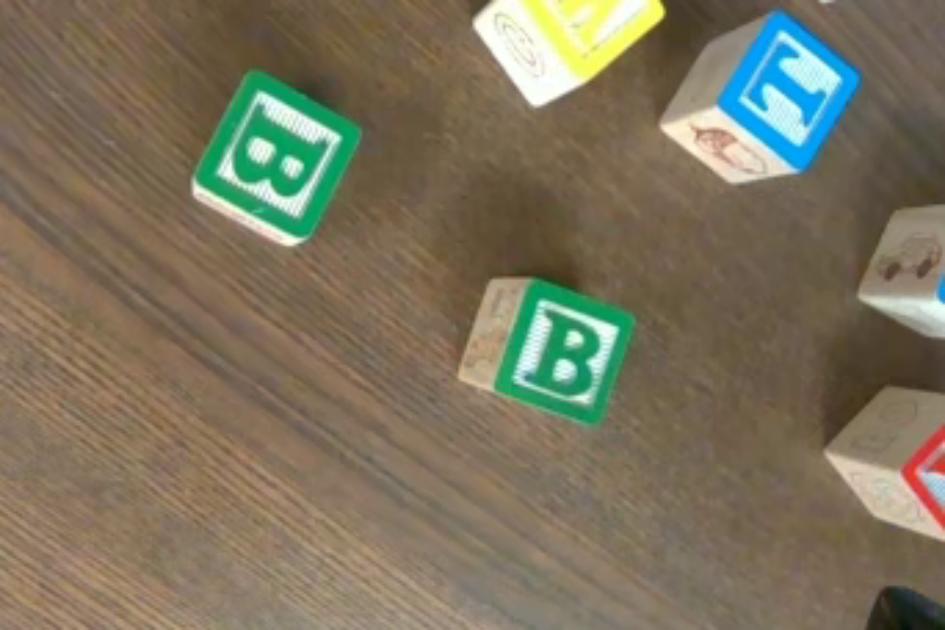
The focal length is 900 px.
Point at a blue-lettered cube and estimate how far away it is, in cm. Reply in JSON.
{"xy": [766, 92], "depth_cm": 22.5}
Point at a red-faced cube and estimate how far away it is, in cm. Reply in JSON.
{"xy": [921, 454], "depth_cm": 24.1}
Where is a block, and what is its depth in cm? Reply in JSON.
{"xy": [576, 9], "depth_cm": 21.6}
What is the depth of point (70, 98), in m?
0.23
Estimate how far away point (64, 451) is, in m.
0.23
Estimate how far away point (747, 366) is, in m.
0.26
